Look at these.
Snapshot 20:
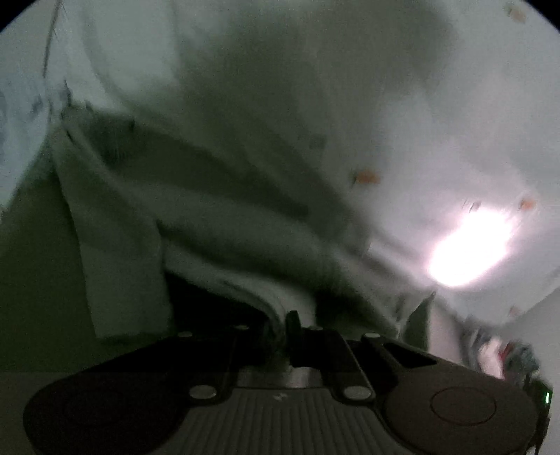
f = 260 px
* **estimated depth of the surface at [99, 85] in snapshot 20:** 36.4 centimeters
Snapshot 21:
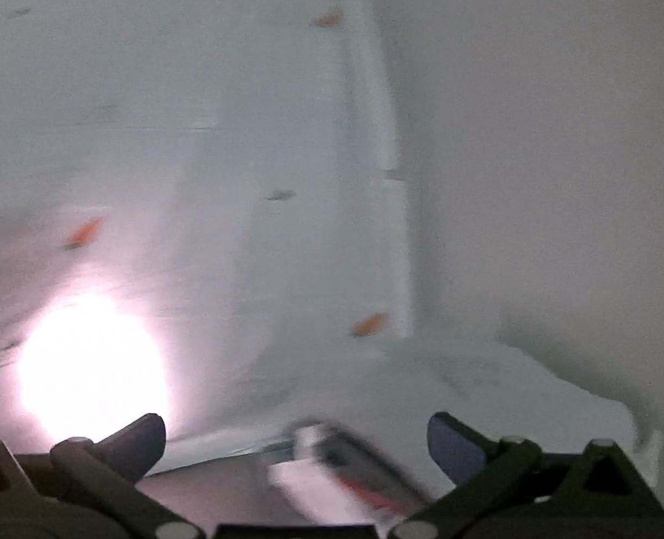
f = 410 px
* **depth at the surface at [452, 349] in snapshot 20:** 54.4 centimeters
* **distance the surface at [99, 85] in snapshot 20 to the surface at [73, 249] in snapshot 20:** 40.9 centimeters
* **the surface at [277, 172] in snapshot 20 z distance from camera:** 49.2 centimeters
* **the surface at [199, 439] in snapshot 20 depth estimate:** 4.3 centimeters
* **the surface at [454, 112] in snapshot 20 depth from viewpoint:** 33.8 centimeters
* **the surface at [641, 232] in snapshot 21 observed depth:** 36.0 centimeters
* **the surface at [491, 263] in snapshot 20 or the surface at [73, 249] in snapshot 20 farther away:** the surface at [491, 263] in snapshot 20
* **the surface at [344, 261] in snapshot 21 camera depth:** 67.2 centimeters
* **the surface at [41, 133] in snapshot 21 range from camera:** 45.9 centimeters
